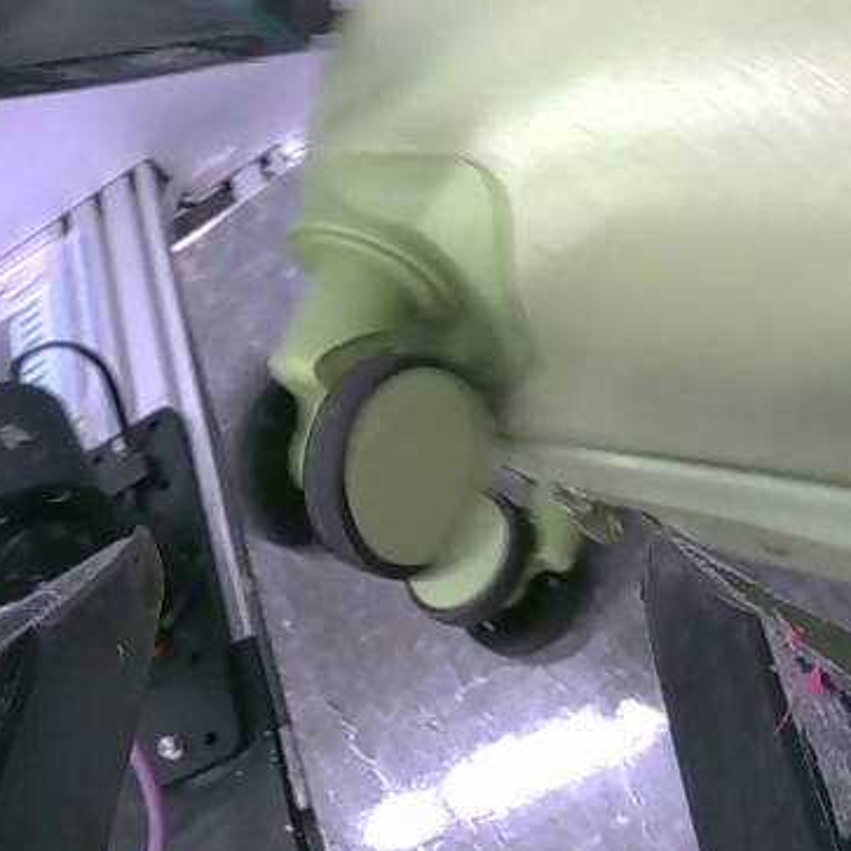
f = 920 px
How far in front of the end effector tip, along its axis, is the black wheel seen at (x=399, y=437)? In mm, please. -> 57 mm
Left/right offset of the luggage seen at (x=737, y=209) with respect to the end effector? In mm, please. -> right by 61 mm
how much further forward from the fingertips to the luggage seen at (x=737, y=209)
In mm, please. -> 56 mm
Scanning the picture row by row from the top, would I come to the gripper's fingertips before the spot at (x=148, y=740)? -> yes
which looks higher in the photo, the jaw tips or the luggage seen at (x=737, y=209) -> the luggage seen at (x=737, y=209)
